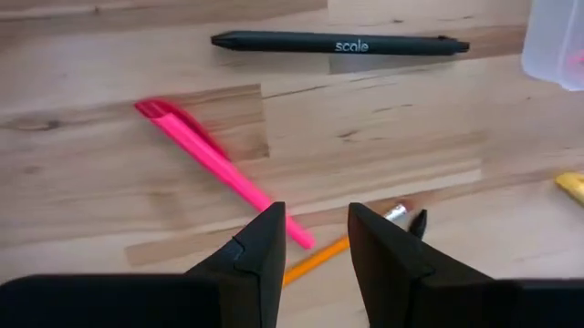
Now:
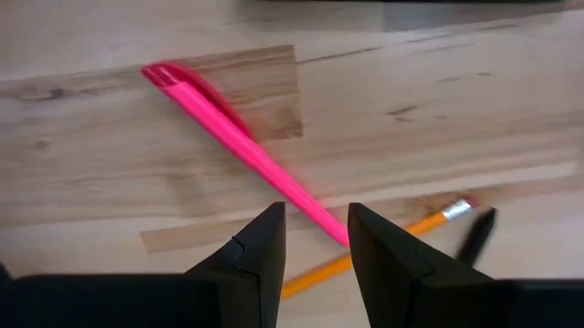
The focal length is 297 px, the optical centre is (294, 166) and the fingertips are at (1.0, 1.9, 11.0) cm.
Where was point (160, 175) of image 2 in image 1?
[143, 194]
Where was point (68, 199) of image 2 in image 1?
[57, 219]
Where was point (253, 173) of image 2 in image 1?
[228, 189]
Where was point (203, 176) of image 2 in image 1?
[183, 193]
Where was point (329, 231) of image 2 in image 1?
[294, 236]
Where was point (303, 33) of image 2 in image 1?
[267, 75]
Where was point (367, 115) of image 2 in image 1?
[320, 138]
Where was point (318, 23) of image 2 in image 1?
[278, 67]
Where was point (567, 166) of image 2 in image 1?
[475, 173]
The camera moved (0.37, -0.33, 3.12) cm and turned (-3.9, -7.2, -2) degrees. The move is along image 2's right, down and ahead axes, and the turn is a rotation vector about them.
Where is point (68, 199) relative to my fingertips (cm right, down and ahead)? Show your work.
Same point in image 1: (57, 219)
Lens distortion: small
With the camera's turn undone = (57, 219) rotated by (3.9, 7.2, 2) degrees = (113, 188)
Disparity in x = 113 - 68 = 45 px
Pixels from centre = 113 - 294 = -181 px
Depth = (focal length * move right - pixels from centre * move ahead) / disparity = (297 * 0.37 - (-181) * 3.12) / 45 = (109.89 - (-564.72)) / 45 = 674.61 / 45 = 15.0 cm
Right of the camera ≈ -11.6 cm
Down from the camera ≈ 1.7 cm
From the fingertips = (right, down, depth) - fingertips = (-11.6, 1.7, 15.0) - (1.0, 1.9, 11.0) = (-12.6, -0.2, 4.0) cm
Between the fingers? no
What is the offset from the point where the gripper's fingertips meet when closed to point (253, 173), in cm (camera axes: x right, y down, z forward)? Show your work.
Same point in image 1: (228, 189)
Lens distortion: small
With the camera's turn undone = (228, 189) rotated by (3.9, 7.2, 2) degrees = (266, 167)
Disparity in x = 266 - 253 = 13 px
Pixels from centre = 266 - 294 = -28 px
Depth = (focal length * move right - pixels from centre * move ahead) / disparity = (297 * 0.37 - (-28) * 3.12) / 13 = (109.89 - (-87.36)) / 13 = 197.25 / 13 = 15.2 cm
Right of the camera = (x - centre x) * depth / focal length = (253 - 294) * 15.2 / 297 = -2.1 cm
Down from the camera = (y - centre y) * depth / focal length = (173 - 166) * 15.2 / 297 = 0.4 cm
From the fingertips = (right, down, depth) - fingertips = (-2.1, 0.4, 15.2) - (1.0, 1.9, 11.0) = (-3.1, -1.5, 4.2) cm
Between the fingers? no
